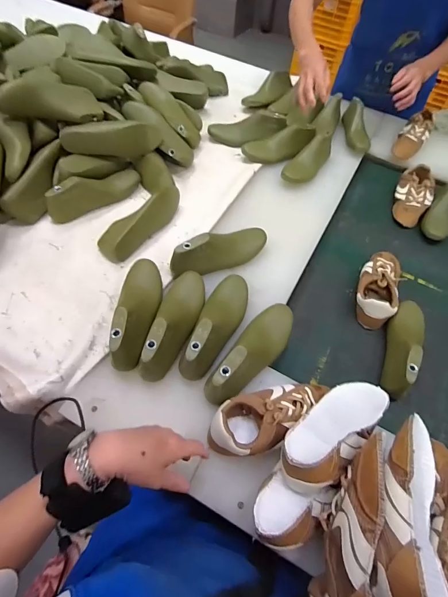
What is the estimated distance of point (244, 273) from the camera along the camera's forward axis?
71.7 centimetres

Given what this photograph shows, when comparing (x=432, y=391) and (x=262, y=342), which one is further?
(x=432, y=391)

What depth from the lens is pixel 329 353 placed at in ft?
2.251

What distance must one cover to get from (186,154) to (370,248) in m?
0.539

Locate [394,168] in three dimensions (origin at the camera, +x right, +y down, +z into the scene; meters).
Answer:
(0.532, -0.407, 1.036)

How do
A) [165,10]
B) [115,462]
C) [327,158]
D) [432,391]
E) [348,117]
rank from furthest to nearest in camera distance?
1. [165,10]
2. [348,117]
3. [327,158]
4. [432,391]
5. [115,462]

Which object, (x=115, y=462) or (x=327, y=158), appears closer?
(x=115, y=462)

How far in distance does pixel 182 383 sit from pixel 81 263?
0.346 meters

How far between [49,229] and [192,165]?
0.411m

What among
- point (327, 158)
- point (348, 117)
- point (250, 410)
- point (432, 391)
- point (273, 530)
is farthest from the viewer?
point (348, 117)

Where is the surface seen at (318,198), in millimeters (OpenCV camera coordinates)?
(252, -267, 884)

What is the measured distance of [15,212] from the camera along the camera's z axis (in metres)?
0.741

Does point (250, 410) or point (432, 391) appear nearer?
point (250, 410)

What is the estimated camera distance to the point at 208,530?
20.25 inches

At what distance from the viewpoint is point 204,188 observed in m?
0.868

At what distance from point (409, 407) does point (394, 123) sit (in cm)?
95.1

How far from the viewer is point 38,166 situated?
28.87 inches

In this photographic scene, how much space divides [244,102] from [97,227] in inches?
26.43

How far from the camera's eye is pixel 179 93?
3.320 feet

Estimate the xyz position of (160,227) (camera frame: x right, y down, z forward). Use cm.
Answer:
(-14.9, -16.6, 77.7)

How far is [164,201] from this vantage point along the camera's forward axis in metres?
0.760

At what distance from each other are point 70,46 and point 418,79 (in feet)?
3.210

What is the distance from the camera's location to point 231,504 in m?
0.489
